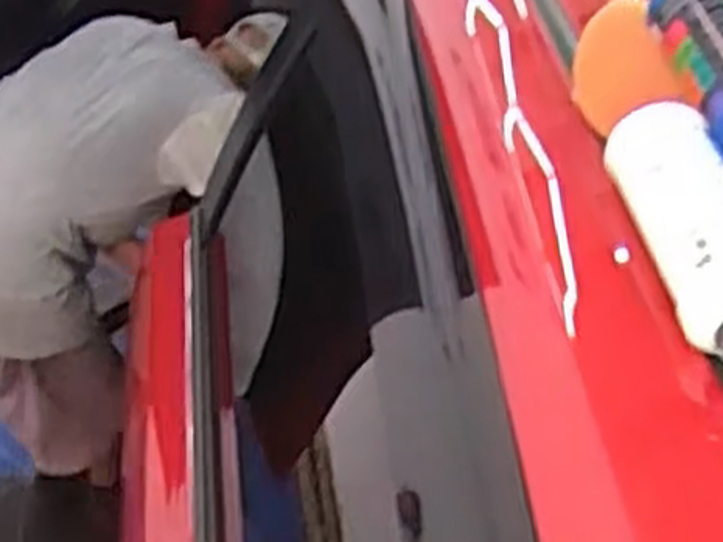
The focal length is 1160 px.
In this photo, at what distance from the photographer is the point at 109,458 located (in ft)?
8.228

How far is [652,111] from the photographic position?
2.198ft

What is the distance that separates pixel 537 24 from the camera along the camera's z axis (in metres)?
2.767

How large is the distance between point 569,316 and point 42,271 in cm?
112.6

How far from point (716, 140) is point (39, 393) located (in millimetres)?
1981

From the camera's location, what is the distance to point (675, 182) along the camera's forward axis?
631 mm

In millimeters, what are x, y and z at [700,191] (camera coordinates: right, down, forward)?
(178, -42, 619)

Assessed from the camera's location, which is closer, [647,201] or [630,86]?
[647,201]

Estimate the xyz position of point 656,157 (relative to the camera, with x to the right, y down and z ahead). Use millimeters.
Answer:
(163, -63, 645)

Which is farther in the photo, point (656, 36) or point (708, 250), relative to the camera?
point (656, 36)

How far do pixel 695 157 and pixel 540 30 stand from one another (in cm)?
225.6

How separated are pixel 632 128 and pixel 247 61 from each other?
151.5 centimetres

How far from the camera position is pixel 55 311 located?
1998 mm

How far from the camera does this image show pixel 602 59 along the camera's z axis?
0.758 meters

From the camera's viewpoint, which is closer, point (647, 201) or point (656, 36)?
point (647, 201)

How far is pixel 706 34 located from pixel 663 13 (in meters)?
0.034

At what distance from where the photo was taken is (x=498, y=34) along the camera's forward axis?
270.2 centimetres

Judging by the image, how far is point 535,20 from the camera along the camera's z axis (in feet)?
9.042

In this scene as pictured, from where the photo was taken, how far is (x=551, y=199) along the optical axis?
240.4 centimetres

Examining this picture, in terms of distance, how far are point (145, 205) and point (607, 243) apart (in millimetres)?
966

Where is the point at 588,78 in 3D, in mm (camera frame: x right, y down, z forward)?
(150, -128, 769)
